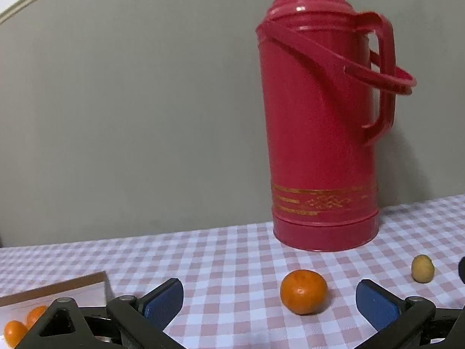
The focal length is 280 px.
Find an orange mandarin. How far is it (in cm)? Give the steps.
Pixel: (303, 292)
Opposite edges: (279, 292), (328, 292)
Apparent size = 328 - 279 = 49 px
Actual size: about 4.1 cm
Depth = focal length * actual size / apparent size = 280 * 4.1 / 49 = 23.4 cm
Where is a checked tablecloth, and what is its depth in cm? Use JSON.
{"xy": [232, 255], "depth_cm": 35.6}
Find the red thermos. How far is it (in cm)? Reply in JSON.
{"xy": [323, 123], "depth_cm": 29.5}
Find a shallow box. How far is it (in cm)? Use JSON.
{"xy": [43, 293], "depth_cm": 21.0}
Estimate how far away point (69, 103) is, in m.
0.39
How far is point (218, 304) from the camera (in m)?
0.26
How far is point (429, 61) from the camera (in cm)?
41.3
